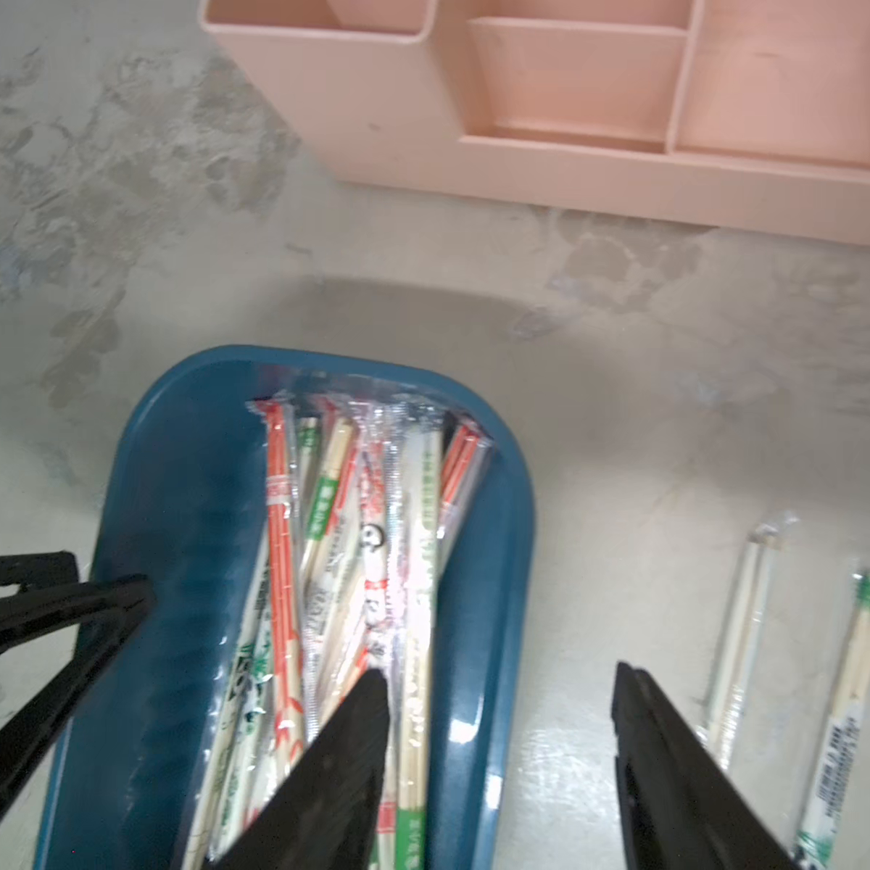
pointing line of jaws within 2 in of the organiser near (644, 172) -> no
find the forward offset of the organiser near (644, 172) from the fingertips along the approach axis -> 6.1 in
